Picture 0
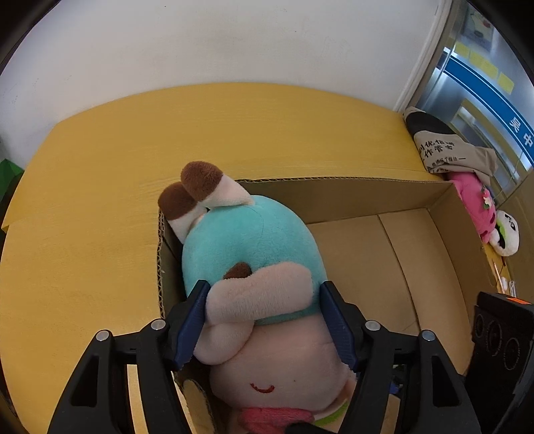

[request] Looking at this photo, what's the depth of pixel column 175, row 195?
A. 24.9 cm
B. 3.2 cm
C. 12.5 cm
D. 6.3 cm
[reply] C. 12.5 cm
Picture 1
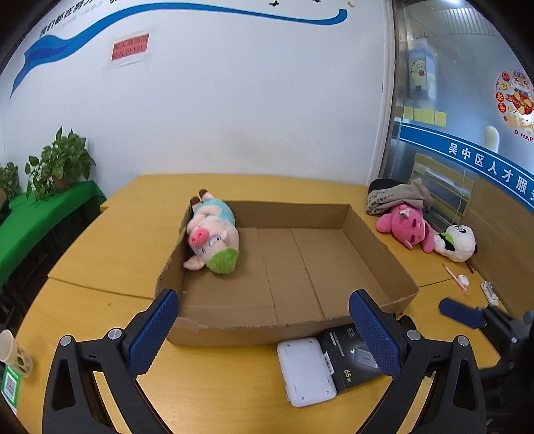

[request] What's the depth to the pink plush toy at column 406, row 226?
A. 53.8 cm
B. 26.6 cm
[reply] A. 53.8 cm
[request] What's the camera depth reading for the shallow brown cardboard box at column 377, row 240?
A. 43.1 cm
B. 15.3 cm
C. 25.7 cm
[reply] A. 43.1 cm
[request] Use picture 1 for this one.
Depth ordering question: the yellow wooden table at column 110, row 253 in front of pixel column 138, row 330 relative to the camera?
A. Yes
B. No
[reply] B. No
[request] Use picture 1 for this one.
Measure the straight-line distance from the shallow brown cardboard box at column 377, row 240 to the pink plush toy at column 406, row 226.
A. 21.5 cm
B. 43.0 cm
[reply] A. 21.5 cm
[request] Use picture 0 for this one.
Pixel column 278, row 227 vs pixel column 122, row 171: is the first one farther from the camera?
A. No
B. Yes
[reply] A. No
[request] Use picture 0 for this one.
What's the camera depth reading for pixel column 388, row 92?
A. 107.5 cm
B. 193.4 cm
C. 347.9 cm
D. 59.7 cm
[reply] D. 59.7 cm
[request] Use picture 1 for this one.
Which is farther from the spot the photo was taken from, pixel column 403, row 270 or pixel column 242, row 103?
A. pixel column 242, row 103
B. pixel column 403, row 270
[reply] A. pixel column 242, row 103
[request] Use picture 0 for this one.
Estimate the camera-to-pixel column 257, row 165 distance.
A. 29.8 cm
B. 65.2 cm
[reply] A. 29.8 cm
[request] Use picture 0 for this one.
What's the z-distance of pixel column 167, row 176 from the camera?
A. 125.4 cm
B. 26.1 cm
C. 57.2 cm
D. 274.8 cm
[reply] B. 26.1 cm
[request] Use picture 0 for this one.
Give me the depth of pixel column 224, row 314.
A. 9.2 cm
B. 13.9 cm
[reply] A. 9.2 cm
